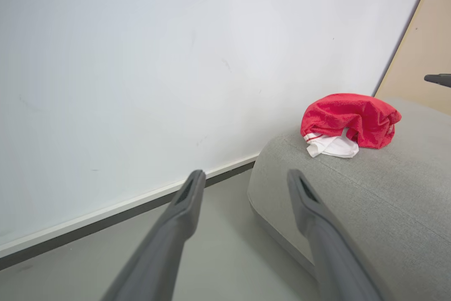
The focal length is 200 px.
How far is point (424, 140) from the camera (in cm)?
48.9
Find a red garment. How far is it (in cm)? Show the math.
Pixel: (357, 112)
Edge pixels: (304, 114), (393, 124)
Span in pixels = √((393 - 304)² + (124 - 114)²) = 90 px
Real span ≈ 20.0 cm
Depth = focal length · real span / span in pixels = 200 · 20.0 / 90 = 44.4 cm
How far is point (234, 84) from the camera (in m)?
0.607
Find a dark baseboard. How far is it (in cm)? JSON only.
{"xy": [36, 250], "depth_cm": 45.5}
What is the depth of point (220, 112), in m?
0.630
